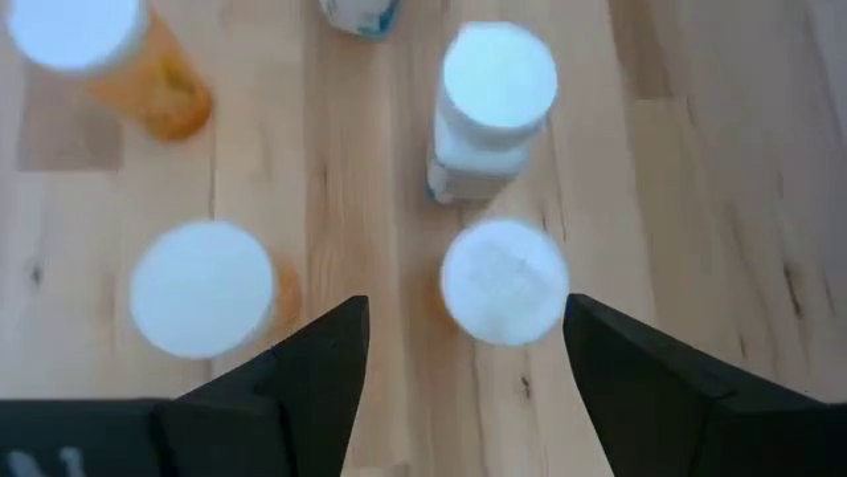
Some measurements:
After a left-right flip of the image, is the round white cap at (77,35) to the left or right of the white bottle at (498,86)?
Right

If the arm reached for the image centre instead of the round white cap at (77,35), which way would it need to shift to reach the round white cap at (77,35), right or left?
Left

